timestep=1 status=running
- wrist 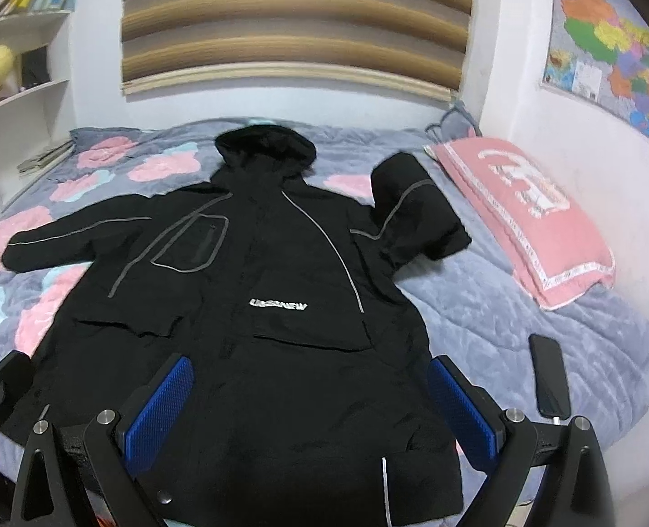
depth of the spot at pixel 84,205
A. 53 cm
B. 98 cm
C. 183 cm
A
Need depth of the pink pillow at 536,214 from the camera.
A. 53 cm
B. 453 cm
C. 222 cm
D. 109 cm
A
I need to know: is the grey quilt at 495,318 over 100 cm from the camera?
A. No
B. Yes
A
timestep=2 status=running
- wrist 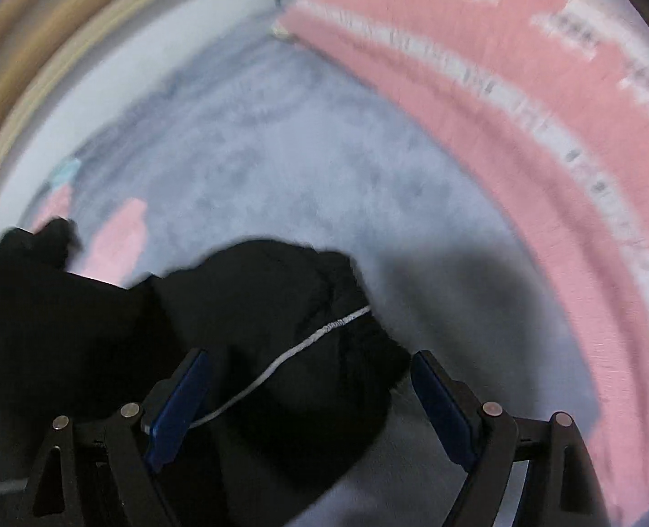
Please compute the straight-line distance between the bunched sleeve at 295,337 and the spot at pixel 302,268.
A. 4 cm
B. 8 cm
A
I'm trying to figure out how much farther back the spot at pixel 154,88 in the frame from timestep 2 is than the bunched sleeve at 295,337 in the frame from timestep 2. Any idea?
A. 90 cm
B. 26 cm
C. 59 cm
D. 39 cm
B
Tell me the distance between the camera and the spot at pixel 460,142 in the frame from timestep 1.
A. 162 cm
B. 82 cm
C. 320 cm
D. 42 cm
B
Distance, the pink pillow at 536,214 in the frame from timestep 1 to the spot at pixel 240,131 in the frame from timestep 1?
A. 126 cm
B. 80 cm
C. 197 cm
B
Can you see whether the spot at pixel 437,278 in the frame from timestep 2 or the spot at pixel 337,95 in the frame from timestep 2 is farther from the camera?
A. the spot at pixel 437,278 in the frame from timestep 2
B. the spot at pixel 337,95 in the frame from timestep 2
B
